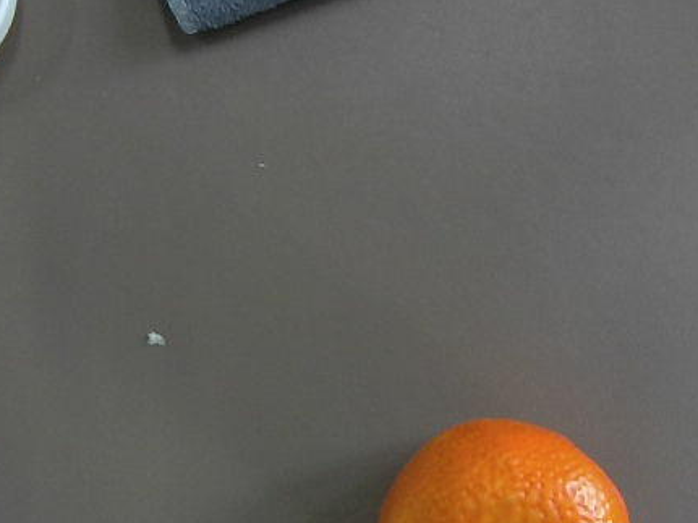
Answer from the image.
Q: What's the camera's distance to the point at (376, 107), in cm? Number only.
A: 26.7
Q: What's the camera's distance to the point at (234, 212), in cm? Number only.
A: 26.8
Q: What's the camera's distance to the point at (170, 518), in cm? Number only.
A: 25.7
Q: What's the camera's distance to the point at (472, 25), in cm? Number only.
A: 26.6
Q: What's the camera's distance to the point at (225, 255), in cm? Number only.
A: 26.6
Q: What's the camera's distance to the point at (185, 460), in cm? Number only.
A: 25.9
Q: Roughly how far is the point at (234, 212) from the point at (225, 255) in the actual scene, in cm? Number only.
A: 1.5
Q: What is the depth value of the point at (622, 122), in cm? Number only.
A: 25.7
